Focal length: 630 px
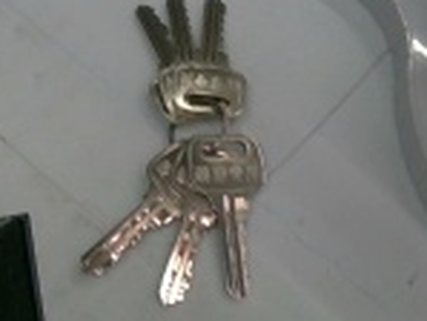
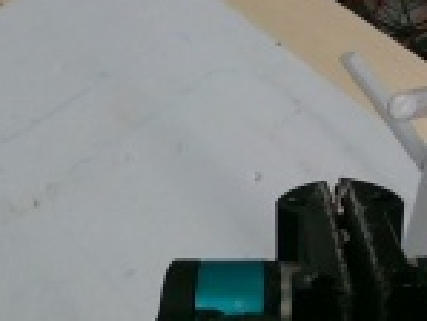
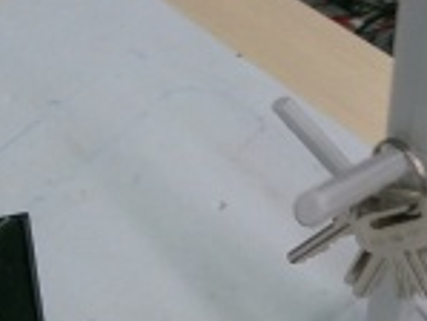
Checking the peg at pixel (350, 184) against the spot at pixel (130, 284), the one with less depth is the peg at pixel (350, 184).
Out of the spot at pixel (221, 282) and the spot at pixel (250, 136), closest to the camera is the spot at pixel (221, 282).
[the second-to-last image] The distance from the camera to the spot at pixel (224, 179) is 16.1 inches.
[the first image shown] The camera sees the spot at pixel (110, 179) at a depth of 7.8 inches.
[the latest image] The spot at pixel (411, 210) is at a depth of 6.3 inches.
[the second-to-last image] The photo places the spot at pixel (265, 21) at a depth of 20.1 inches.
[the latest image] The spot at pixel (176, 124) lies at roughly 16.6 inches from the camera.
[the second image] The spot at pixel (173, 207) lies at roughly 15.8 inches from the camera.
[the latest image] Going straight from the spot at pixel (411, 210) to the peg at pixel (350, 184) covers 1.3 inches.
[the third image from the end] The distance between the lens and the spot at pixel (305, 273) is 7.2 inches.
